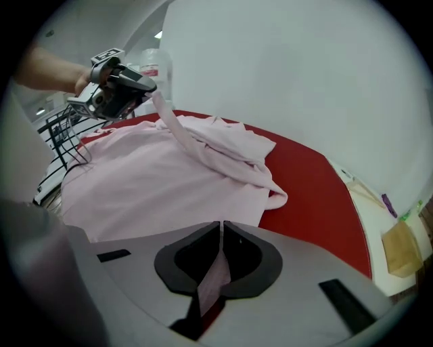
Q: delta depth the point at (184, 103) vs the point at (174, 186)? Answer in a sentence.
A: I'd say 62 cm.
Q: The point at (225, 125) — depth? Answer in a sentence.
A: The depth is 47 cm.
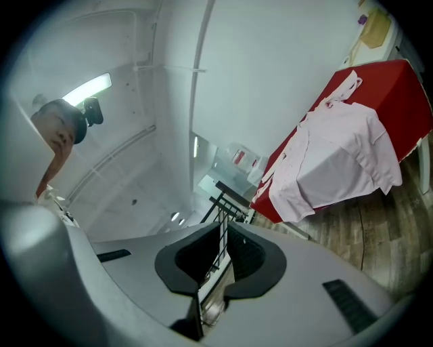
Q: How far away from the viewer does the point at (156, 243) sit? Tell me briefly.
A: About 6 cm from the camera.
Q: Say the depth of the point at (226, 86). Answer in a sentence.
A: The camera is 97 cm from the point at (226, 86).
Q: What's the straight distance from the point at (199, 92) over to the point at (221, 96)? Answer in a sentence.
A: The distance is about 37 cm.
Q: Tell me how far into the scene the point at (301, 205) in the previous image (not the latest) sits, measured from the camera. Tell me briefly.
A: Depth: 14 cm.
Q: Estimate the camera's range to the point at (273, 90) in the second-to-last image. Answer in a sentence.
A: It's 42 cm away.
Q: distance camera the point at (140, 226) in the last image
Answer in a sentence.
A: The point at (140, 226) in the last image sits about 387 cm away.
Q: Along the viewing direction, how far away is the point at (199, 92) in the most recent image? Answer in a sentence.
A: The camera is 118 cm from the point at (199, 92) in the most recent image.
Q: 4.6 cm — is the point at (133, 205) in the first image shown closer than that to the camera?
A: No.
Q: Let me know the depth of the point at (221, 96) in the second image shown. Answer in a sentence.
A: Its depth is about 108 cm.
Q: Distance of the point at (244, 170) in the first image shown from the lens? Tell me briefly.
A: Close to 17 cm.
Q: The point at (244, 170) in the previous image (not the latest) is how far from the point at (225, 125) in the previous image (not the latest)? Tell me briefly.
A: 37 cm
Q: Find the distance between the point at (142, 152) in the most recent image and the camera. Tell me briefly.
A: Close to 255 cm.
